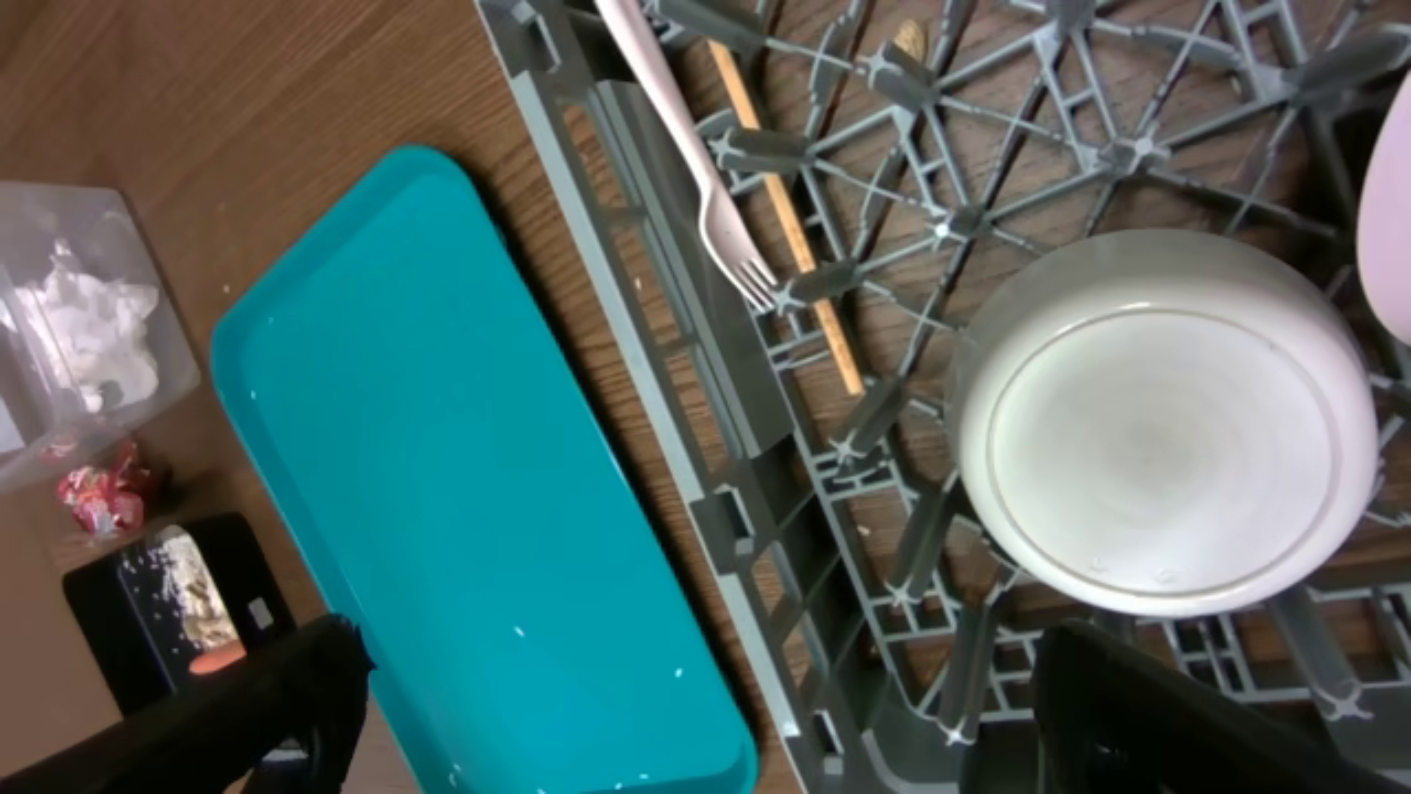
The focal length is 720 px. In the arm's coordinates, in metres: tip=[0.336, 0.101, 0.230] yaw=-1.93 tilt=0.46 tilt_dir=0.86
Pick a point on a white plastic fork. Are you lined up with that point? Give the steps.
White plastic fork: at (728, 241)
Spot straight below the gripper: (939, 342)
Gap right in the image ≈ -0.087 m
Gap up in the image ≈ 0.039 m
Image right, in the arm's axes = (cos(yaw), sin(yaw)) = (cos(-1.93), sin(-1.93)) = (-0.352, -0.936)
Image up, in the arm's axes = (-sin(yaw), cos(yaw)) = (0.936, -0.352)
Move = gap right × image right + gap up × image up = -0.087 × (-0.352, -0.936) + 0.039 × (0.936, -0.352) = (0.067, 0.068) m
Target = tip + move = (0.336, 0.101) + (0.067, 0.068) = (0.403, 0.169) m
Distance to move = √(0.067² + 0.068²) = 0.095 m
Lined up (within 0.02 m)? 0.095 ≥ 0.02, so no
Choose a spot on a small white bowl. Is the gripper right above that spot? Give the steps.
Small white bowl: at (1162, 417)
Spot straight below the gripper: (939, 342)
Gap right in the image ≈ 0.069 m
Gap up in the image ≈ 0.004 m
Image right, in the arm's axes = (cos(yaw), sin(yaw)) = (cos(-1.93), sin(-1.93)) = (-0.352, -0.936)
Image up, in the arm's axes = (-sin(yaw), cos(yaw)) = (0.936, -0.352)
Move = gap right × image right + gap up × image up = 0.069 × (-0.352, -0.936) + 0.004 × (0.936, -0.352) = (-0.021, -0.066) m
Target = tip + move = (0.336, 0.101) + (-0.021, -0.066) = (0.315, 0.035) m
Distance to move = √((-0.021)² + (-0.066)²) = 0.069 m
Lined up (within 0.02 m)? 0.069 ≥ 0.02, so no
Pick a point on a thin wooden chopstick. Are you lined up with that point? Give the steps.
Thin wooden chopstick: at (834, 334)
Spot straight below the gripper: (939, 342)
Gap right in the image ≈ -0.038 m
Gap up in the image ≈ 0.004 m
Image right, in the arm's axes = (cos(yaw), sin(yaw)) = (cos(-1.93), sin(-1.93)) = (-0.352, -0.936)
Image up, in the arm's axes = (-sin(yaw), cos(yaw)) = (0.936, -0.352)
Move = gap right × image right + gap up × image up = -0.038 × (-0.352, -0.936) + 0.004 × (0.936, -0.352) = (0.017, 0.034) m
Target = tip + move = (0.336, 0.101) + (0.017, 0.034) = (0.353, 0.135) m
Distance to move = √(0.017² + 0.034²) = 0.038 m
Lined up (within 0.02 m)? 0.038 ≥ 0.02, so no
